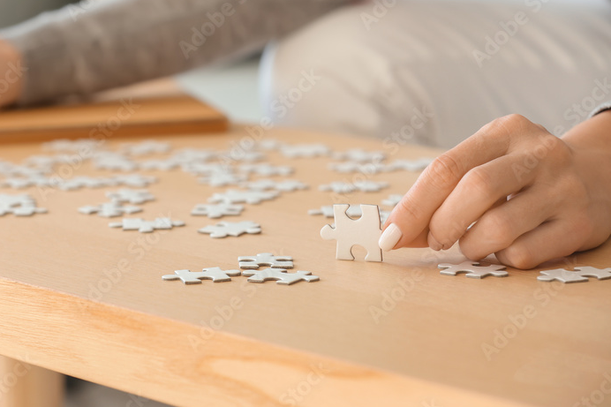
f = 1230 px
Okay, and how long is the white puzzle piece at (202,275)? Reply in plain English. Roughly 3.0 cm.
